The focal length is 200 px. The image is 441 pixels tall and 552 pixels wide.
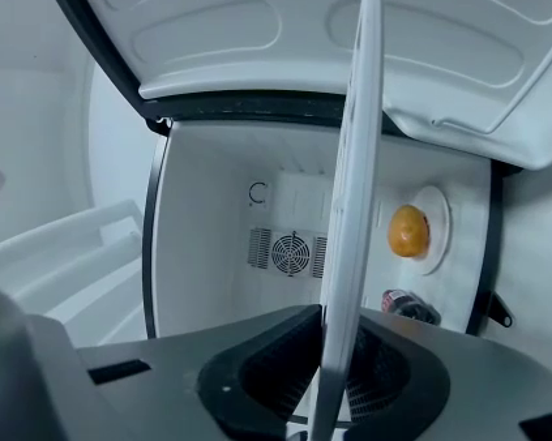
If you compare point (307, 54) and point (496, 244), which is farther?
point (496, 244)

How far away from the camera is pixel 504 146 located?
74mm

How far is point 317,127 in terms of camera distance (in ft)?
0.653

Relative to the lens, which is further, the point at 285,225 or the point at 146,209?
the point at 285,225

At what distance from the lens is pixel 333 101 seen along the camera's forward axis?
13.7cm

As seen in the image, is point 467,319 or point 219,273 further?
point 219,273

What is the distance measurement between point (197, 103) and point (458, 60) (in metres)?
0.226

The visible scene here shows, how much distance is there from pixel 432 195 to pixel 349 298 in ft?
0.944

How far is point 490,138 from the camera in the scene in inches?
3.02

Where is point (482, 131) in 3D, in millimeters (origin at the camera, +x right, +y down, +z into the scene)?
(133, -61, 77)

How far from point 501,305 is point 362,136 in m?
0.265

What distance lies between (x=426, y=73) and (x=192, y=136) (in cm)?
28.4

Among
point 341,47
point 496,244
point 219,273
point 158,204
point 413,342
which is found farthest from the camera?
point 219,273

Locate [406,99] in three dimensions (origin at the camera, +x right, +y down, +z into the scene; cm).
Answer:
(8.1, -8.0, 9.6)

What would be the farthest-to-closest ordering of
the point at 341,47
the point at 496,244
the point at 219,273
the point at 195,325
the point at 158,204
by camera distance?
the point at 219,273 → the point at 195,325 → the point at 158,204 → the point at 496,244 → the point at 341,47

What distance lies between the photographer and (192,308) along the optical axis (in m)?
0.343

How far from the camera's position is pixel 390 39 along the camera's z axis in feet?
0.272

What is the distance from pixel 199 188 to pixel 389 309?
35.9 cm

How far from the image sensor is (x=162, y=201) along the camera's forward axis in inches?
10.46

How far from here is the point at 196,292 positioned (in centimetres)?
35.3

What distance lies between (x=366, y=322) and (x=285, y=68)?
172 mm

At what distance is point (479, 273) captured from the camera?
5.67 inches

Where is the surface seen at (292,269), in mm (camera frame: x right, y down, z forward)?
(34, 105, 418)
